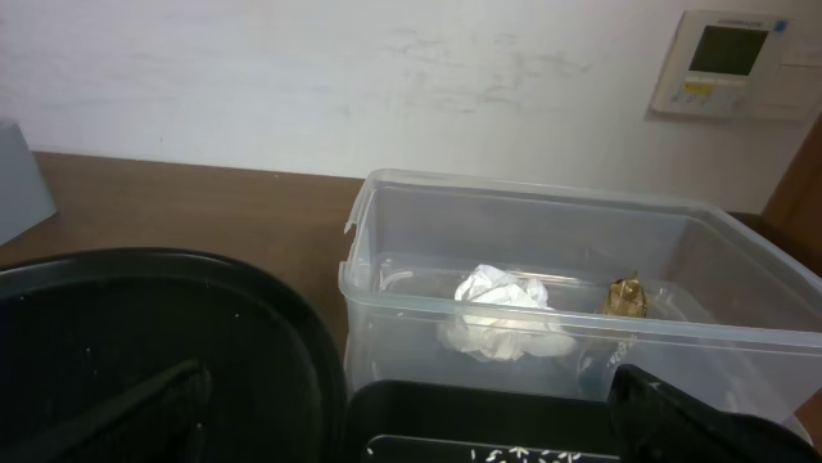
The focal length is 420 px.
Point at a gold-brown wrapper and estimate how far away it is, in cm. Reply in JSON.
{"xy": [626, 301], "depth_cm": 36.7}
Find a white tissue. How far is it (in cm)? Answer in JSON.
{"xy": [486, 336], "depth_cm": 23.2}
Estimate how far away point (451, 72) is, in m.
0.55
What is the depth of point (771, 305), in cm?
31.2
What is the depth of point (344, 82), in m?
0.56
